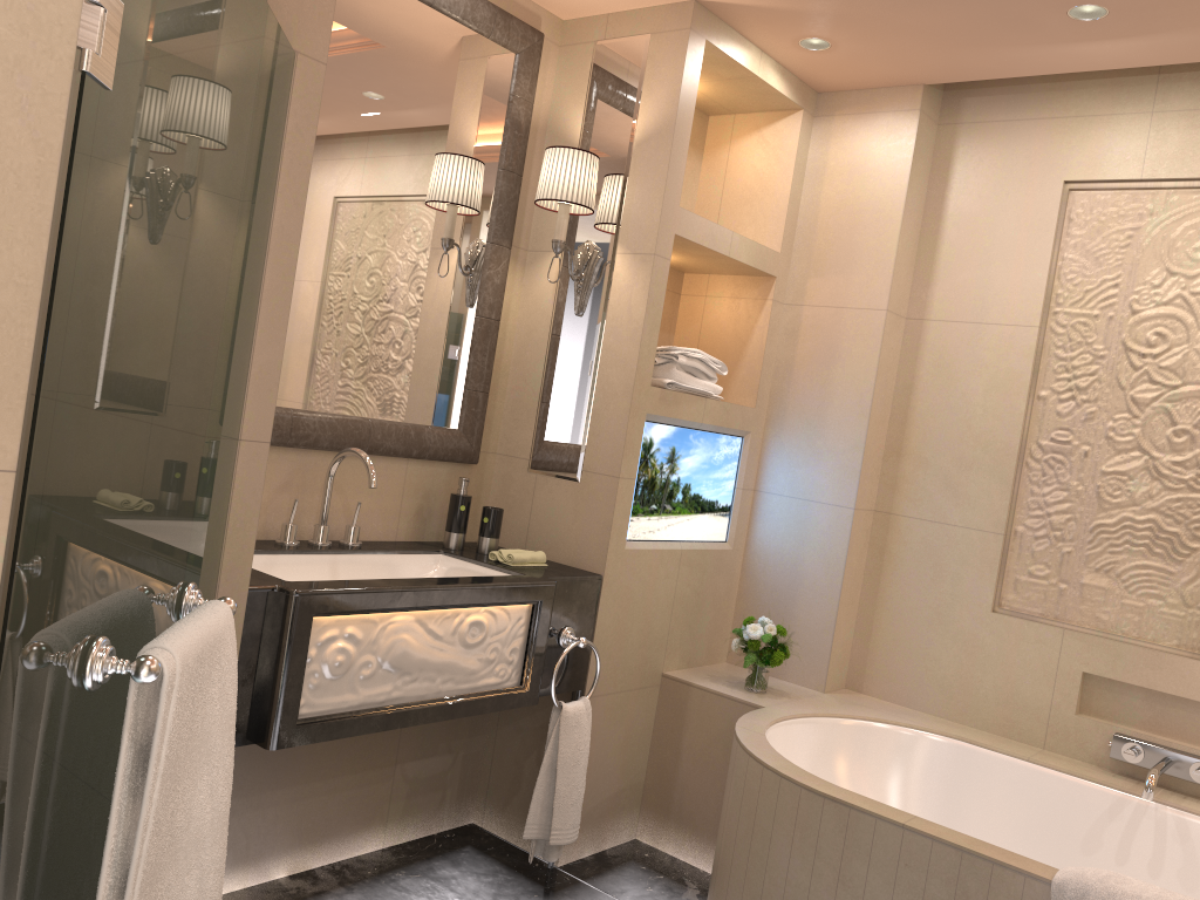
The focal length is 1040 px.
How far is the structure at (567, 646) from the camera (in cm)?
283.8
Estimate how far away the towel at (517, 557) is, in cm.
293.1
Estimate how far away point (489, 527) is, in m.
2.994
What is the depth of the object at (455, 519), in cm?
301.4
